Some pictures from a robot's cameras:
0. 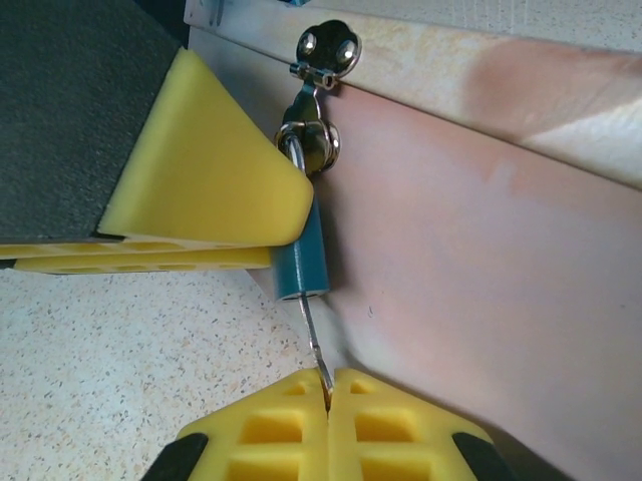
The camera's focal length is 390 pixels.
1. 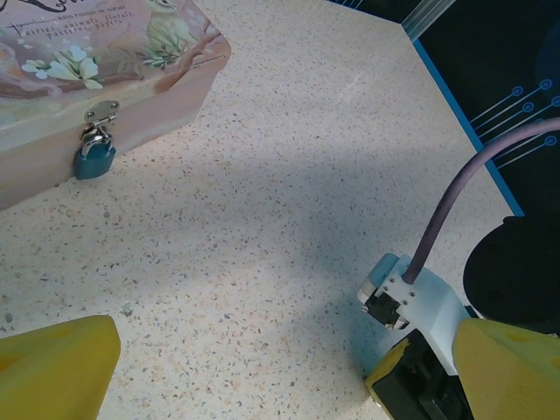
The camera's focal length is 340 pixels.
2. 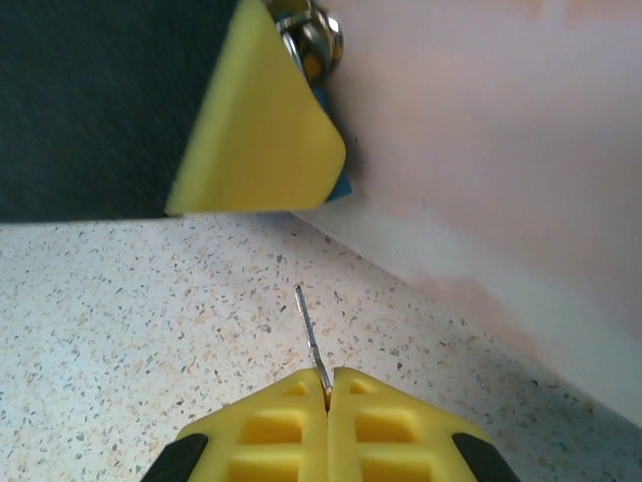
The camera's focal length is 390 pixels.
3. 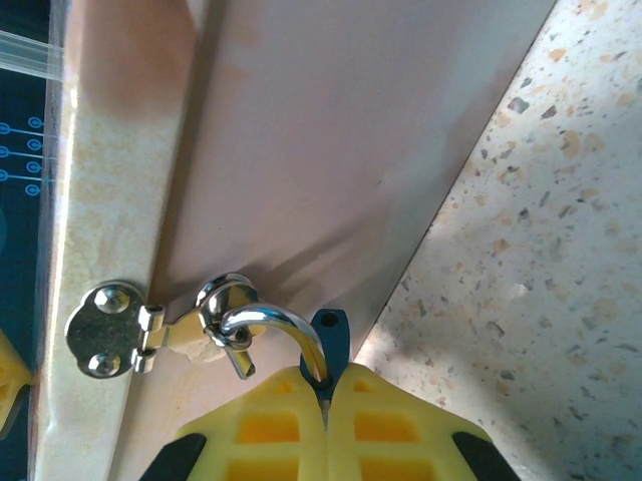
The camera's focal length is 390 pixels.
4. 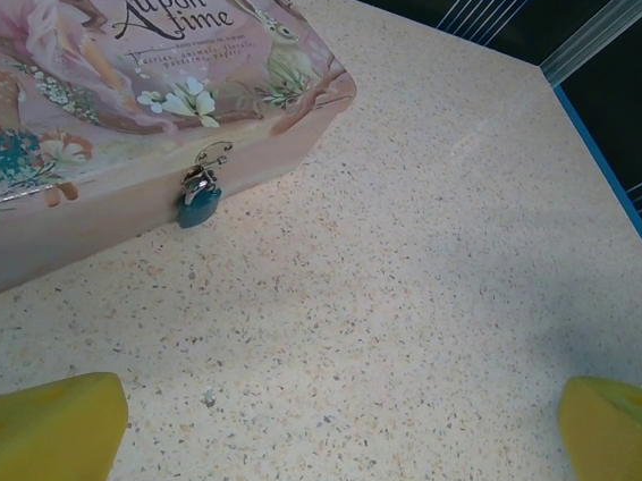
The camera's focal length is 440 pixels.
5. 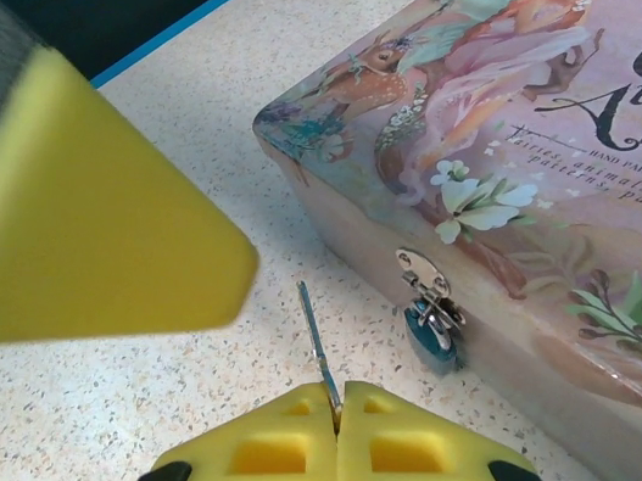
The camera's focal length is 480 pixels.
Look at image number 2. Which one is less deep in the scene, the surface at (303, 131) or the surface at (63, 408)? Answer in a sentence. Between the surface at (303, 131) and the surface at (63, 408), the lens is nearest to the surface at (303, 131).
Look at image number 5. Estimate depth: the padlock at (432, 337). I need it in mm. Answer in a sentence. The camera is separated from the padlock at (432, 337) by 177 millimeters.
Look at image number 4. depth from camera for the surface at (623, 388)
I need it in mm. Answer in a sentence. The surface at (623, 388) lies at roughly 80 millimeters from the camera.
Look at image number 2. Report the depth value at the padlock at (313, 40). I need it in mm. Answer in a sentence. The padlock at (313, 40) appears at a camera distance of 88 millimeters.
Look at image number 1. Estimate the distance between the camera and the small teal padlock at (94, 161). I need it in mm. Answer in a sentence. In camera coordinates, the small teal padlock at (94, 161) has a depth of 229 millimeters.
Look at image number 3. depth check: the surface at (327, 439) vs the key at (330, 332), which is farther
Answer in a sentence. Ranking the surface at (327, 439) and the key at (330, 332) by depth, the farther comes out as the key at (330, 332).
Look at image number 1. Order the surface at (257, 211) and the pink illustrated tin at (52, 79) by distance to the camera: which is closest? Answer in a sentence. Of the surface at (257, 211) and the pink illustrated tin at (52, 79), the one in front from the camera's view is the pink illustrated tin at (52, 79).
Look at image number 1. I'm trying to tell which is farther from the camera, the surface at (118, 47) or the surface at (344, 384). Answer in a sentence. Of the surface at (118, 47) and the surface at (344, 384), the one sitting further away is the surface at (344, 384).
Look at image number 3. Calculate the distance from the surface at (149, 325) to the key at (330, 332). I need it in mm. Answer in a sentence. The vector from the surface at (149, 325) to the key at (330, 332) has a length of 38 millimeters.
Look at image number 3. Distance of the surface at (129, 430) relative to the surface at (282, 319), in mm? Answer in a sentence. Between the surface at (282, 319) and the surface at (129, 430), the distance is 51 millimeters.
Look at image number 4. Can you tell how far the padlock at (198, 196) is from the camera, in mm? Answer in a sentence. From the look of it, the padlock at (198, 196) is 249 millimeters from the camera.
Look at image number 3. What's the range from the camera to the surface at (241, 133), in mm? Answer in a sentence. The depth of the surface at (241, 133) is 63 millimeters.
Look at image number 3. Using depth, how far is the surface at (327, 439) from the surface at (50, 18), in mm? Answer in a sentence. The distance of the surface at (327, 439) from the surface at (50, 18) is about 747 millimeters.
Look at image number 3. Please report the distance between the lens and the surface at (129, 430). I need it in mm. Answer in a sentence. The z-distance from the camera to the surface at (129, 430) is 92 millimeters.
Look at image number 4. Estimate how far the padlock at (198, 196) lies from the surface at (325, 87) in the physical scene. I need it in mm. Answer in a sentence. As the crow flies, the surface at (325, 87) to the padlock at (198, 196) is 104 millimeters.
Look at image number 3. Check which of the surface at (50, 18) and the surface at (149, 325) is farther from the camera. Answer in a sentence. Between the surface at (50, 18) and the surface at (149, 325), the one lying at greater depth is the surface at (50, 18).
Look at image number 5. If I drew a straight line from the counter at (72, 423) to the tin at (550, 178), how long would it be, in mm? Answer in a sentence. Measured point to point, the counter at (72, 423) and the tin at (550, 178) are 265 millimeters apart.
